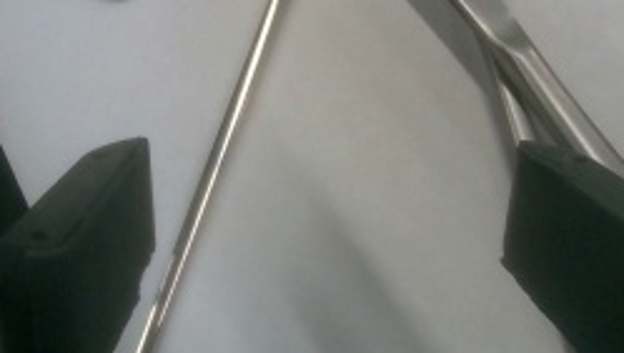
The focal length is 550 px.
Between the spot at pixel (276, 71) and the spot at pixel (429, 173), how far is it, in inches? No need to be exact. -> ~2 inches
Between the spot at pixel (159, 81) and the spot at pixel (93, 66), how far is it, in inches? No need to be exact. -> ~1 inch
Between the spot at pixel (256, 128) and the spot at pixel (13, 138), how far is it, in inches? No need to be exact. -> ~3 inches
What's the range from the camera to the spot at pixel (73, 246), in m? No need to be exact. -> ~0.07 metres
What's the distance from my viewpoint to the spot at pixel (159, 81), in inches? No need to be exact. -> ~7 inches
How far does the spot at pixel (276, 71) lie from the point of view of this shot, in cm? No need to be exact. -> ~17 centimetres
